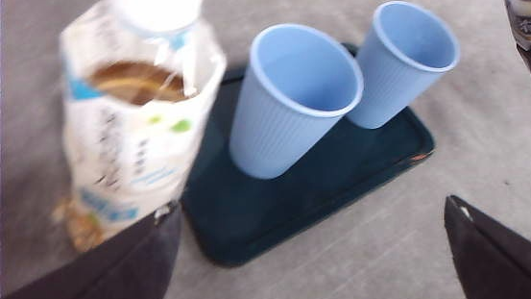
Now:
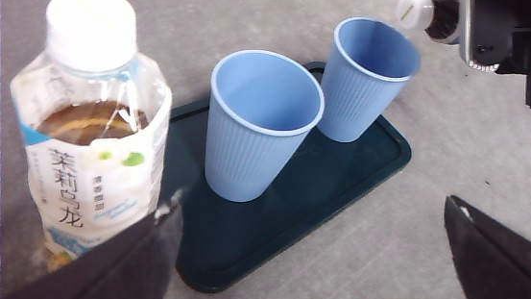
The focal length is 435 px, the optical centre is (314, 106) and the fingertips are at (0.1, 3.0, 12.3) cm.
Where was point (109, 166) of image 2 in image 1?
[157, 131]
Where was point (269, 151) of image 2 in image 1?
[302, 131]
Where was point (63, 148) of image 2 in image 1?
[114, 108]
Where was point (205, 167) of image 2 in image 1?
[230, 140]
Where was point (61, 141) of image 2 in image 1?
[114, 100]
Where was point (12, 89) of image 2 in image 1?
[64, 40]
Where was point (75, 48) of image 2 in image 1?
[138, 4]
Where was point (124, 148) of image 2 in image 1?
[175, 113]
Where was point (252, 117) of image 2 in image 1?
[290, 94]
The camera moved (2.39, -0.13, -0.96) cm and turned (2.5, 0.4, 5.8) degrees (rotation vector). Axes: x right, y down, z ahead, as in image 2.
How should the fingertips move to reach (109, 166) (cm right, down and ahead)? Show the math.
Match in image 1: (157, 131)
Lens distortion: small
Corrected for the turn = (157, 131) rotated by (-2.5, -0.4, -5.8) degrees = (157, 166)
Disparity in x = 157 - 109 = 48 px
Pixels from centre = 157 - 314 = -157 px
Depth = (focal length * move right - pixels from centre * move ahead) / disparity = (435 * 2.39 - (-157) * (-0.96)) / 48 = (1039.65 - 150.72) / 48 = 888.93 / 48 = 18.5 cm
Right of the camera = (x - centre x) * depth / focal length = (109 - 314) * 18.5 / 435 = -8.7 cm
Down from the camera = (y - centre y) * depth / focal length = (166 - 106) * 18.5 / 435 = 2.6 cm
From the fingertips = (right, down, depth) - fingertips = (-8.7, 2.6, 18.5) - (0.1, 3.0, 12.3) = (-8.8, -0.4, 6.2) cm
Between the fingers? no
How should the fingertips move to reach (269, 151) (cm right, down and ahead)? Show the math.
Match in image 1: (302, 131)
Lens distortion: small
Corrected for the turn = (302, 131) rotated by (-2.5, -0.4, -5.8) degrees = (302, 151)
Disparity in x = 302 - 269 = 33 px
Pixels from centre = 302 - 314 = -12 px
Depth = (focal length * move right - pixels from centre * move ahead) / disparity = (435 * 2.39 - (-12) * (-0.96)) / 33 = (1039.65 - 11.52) / 33 = 1028.13 / 33 = 31.2 cm
Right of the camera = (x - centre x) * depth / focal length = (269 - 314) * 31.2 / 435 = -3.2 cm
Down from the camera = (y - centre y) * depth / focal length = (151 - 106) * 31.2 / 435 = 3.2 cm
From the fingertips = (right, down, depth) - fingertips = (-3.2, 3.2, 31.2) - (0.1, 3.0, 12.3) = (-3.3, 0.2, 18.9) cm
Between the fingers? no
